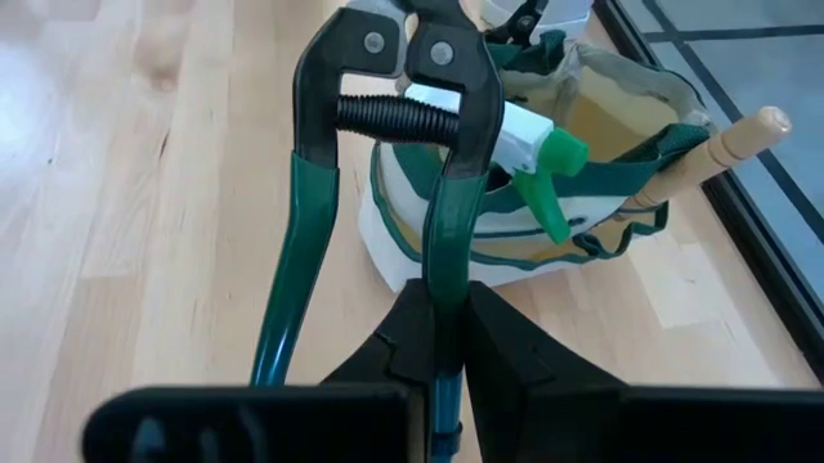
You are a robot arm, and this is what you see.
Operator: Teleop here, how wide is the wooden handle at pixel (762, 129) so I can set the jaws in inches?
Robot: Close to 0.6 in.
Operator: Tell me: the wooden handle at pixel (762, 129) or the bag at pixel (625, 104), which is nearer the camera?
Robot: The wooden handle is the nearer one.
Operator: Now find how far the wooden handle at pixel (762, 129) is from the bag at pixel (625, 104). Answer in inches.
Robot: That's roughly 3.4 in.
